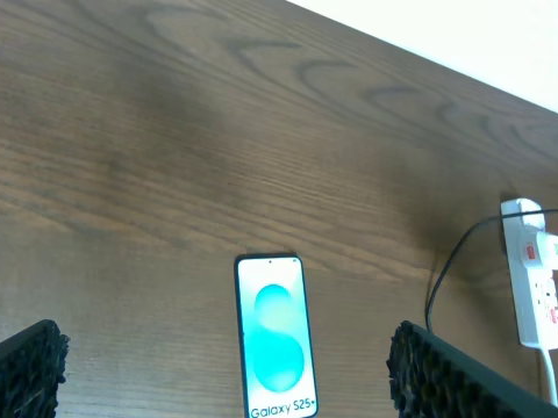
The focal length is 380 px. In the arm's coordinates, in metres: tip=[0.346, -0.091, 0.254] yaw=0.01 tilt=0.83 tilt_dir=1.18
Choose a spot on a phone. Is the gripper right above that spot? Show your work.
Phone: pixel (280, 395)
Where the gripper would land: (112, 327)
Offset right in the image ≈ 0.159 m
Offset up in the image ≈ -0.062 m
Image right, in the arm's axes = (cos(yaw), sin(yaw)) = (cos(0.01), sin(0.01)) = (1.000, 0.010)
Image up, in the arm's axes = (-sin(yaw), cos(yaw)) = (-0.010, 1.000)
Move = offset right · image right + offset up · image up = 0.159 · (1.000, 0.010) + (-0.062) · (-0.010, 1.000) = (0.160, -0.060) m
Target = tip + move = (0.346, -0.091) + (0.160, -0.060) = (0.506, -0.151) m
Length of the move = √(0.160² + (-0.060)²) = 0.171 m
Lined up (within 0.02 m)? 0.171 ≥ 0.02, so no
